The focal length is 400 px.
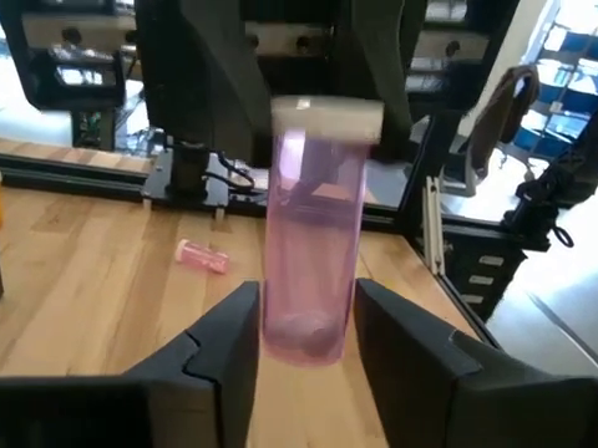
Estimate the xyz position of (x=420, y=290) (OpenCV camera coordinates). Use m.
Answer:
(0.160, 0.089, 0.549)

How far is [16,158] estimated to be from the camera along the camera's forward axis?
0.592 meters

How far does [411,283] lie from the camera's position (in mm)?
560

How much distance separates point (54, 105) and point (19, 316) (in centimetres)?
29.9

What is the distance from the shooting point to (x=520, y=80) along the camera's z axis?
2.034 metres

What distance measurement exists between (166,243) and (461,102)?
0.416 m

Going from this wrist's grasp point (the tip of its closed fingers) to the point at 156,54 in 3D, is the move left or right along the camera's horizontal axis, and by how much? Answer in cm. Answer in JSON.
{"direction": "left", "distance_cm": 4.5}

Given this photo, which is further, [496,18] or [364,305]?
[496,18]

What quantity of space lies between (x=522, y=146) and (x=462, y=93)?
426.6 centimetres

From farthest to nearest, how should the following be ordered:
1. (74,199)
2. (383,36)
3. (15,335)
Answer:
(74,199) → (15,335) → (383,36)

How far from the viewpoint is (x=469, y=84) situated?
0.174 metres

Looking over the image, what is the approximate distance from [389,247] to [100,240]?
416mm

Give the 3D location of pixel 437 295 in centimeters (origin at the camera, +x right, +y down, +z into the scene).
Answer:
(18.3, 9.5, 54.9)

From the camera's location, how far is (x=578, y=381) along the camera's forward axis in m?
0.039

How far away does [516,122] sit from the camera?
2107mm

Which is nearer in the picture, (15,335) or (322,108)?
(322,108)

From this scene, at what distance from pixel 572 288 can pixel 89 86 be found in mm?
2954

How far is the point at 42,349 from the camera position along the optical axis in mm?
324

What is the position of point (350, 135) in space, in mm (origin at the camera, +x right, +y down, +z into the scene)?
(11, -19, 87)

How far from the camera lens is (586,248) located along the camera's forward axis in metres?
3.138

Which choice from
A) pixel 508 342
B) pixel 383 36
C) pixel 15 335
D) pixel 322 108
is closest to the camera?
pixel 322 108

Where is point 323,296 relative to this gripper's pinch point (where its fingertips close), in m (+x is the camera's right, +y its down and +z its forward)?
(0.004, -0.003, -0.013)

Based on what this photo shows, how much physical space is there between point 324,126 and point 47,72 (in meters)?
0.107

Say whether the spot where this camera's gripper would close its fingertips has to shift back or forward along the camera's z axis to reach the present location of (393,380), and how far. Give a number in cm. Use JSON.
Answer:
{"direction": "back", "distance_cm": 2.9}

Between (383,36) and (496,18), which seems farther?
(496,18)

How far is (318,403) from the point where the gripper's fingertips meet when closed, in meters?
0.272

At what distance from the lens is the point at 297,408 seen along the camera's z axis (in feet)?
1.102
